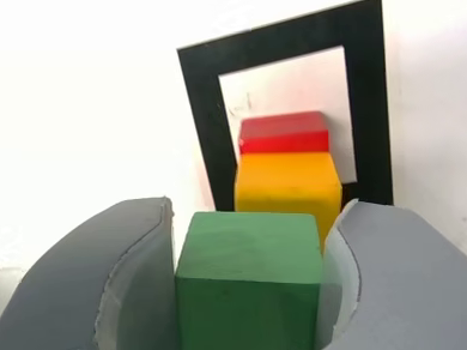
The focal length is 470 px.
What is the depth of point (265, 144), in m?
0.214
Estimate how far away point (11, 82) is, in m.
0.261
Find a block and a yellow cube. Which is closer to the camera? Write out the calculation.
Block: at (298, 131), depth: about 21.2 cm
Yellow cube: at (277, 181), depth: about 18.9 cm
Compare the depths: 18.9 < 21.2
Closer to the camera: yellow cube
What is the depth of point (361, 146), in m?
0.245
